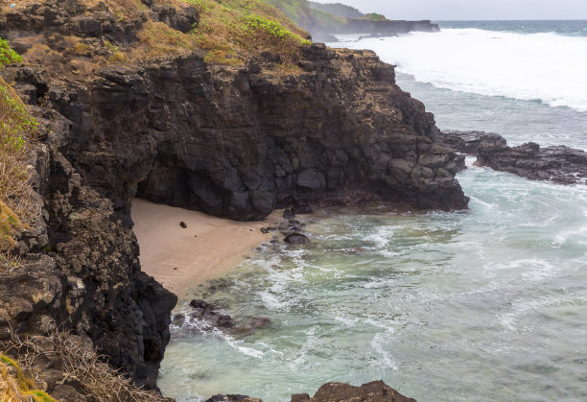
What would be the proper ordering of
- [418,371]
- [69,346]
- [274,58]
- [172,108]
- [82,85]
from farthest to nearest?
[274,58] → [172,108] → [82,85] → [418,371] → [69,346]

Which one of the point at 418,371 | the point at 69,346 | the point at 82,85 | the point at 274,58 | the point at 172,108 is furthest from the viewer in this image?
the point at 274,58

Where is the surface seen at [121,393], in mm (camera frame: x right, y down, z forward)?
(-2240, 2509, 7621)

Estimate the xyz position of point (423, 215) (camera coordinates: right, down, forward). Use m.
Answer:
(6.26, 0.69, 28.22)

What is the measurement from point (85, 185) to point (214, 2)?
20.9 metres

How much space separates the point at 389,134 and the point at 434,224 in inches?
214

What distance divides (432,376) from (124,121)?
12.9 m

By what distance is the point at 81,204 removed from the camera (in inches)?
470

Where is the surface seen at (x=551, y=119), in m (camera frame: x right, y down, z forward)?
(21.34, -6.76, 48.53)

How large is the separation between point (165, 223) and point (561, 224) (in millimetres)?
18043

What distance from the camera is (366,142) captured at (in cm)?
2898

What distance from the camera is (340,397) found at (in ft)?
27.0

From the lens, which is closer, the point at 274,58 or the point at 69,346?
the point at 69,346

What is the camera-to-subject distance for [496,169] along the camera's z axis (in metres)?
36.5

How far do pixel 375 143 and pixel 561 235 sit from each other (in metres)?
9.52

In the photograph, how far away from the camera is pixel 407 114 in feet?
103

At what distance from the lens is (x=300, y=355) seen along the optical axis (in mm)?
15961

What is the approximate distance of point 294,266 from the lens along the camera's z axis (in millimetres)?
21875

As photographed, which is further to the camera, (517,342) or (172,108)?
(172,108)

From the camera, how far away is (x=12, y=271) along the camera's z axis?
773cm

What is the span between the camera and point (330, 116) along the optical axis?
2830 centimetres

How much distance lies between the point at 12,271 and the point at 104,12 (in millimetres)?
16338

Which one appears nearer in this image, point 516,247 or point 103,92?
point 103,92
